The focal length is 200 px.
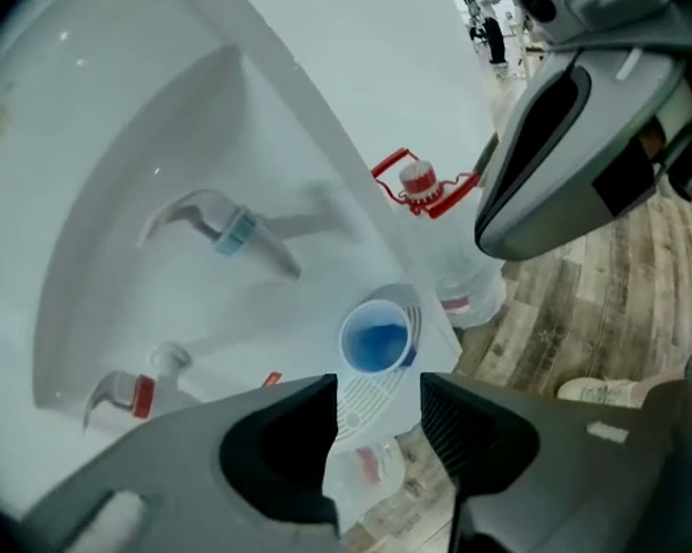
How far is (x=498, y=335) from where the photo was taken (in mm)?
499

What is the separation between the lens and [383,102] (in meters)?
0.392

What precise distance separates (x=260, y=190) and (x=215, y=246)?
0.199ft

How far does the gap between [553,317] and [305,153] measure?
2.456ft

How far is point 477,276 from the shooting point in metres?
0.380

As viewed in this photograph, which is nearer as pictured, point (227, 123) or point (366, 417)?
point (227, 123)

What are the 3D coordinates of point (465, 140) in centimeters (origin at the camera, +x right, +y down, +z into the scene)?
(49.1, -59.5, 66.4)

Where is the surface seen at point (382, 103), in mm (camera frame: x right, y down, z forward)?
(74, -422, 391)

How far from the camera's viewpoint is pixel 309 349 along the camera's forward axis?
0.192m

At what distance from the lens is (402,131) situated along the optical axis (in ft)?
1.487

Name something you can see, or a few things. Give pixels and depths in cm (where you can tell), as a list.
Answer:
- red tap (135, 395)
- blue cup (378, 338): 20.0 cm
- blue tap (233, 228): 7.8 cm

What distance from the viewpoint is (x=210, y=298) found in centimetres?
12.5

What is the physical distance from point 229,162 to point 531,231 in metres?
0.154

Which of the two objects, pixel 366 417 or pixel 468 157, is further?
pixel 468 157

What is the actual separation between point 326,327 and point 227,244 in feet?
0.446

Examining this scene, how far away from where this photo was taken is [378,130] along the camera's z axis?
41.0 centimetres

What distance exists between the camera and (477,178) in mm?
245

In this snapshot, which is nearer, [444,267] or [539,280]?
[444,267]
